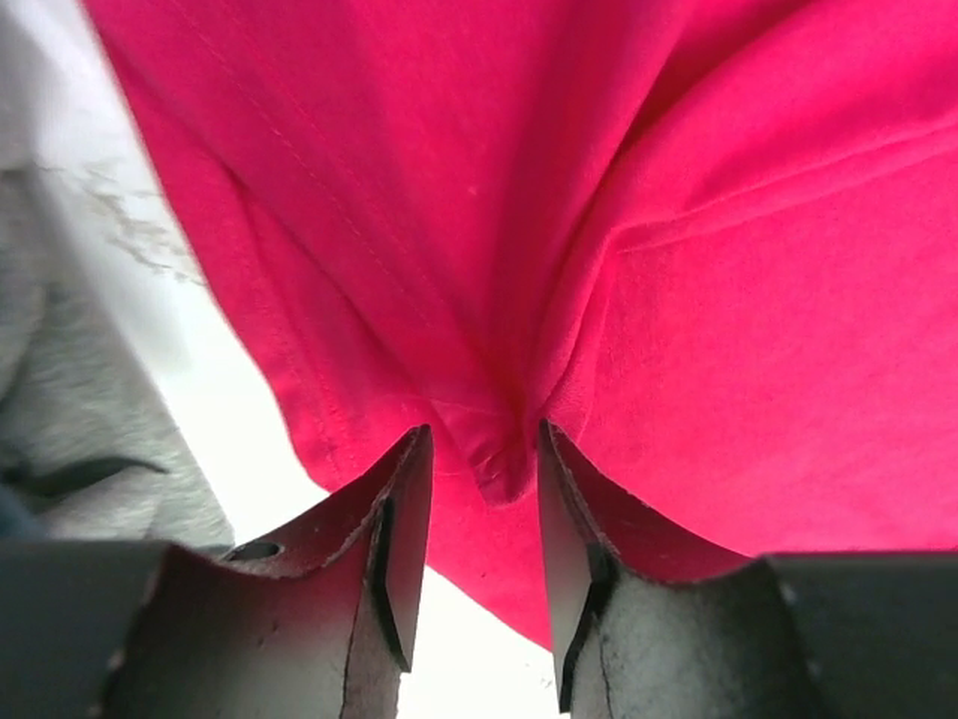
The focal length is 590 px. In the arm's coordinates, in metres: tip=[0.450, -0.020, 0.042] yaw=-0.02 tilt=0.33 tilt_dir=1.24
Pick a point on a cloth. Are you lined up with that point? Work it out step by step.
Cloth: at (656, 228)
Where the gripper would land: (475, 397)
Gap right in the picture ≈ 0.047 m
Gap up in the picture ≈ 0.045 m
Picture right, in the arm's axes = (cos(yaw), sin(yaw)) = (cos(-0.02), sin(-0.02)) = (1.000, -0.020)
Picture up, in the arm's axes = (-sin(yaw), cos(yaw)) = (0.020, 1.000)
Move = gap right * picture right + gap up * picture up = 0.047 * (1.000, -0.020) + 0.045 * (0.020, 1.000) = (0.048, 0.044) m
New position = tip + move = (0.450, -0.020) + (0.048, 0.044) = (0.498, 0.024) m
Distance to move = sqrt(0.048^2 + 0.044^2) = 0.065 m
Lined up (within 0.02 m)? 0.065 >= 0.02, so no
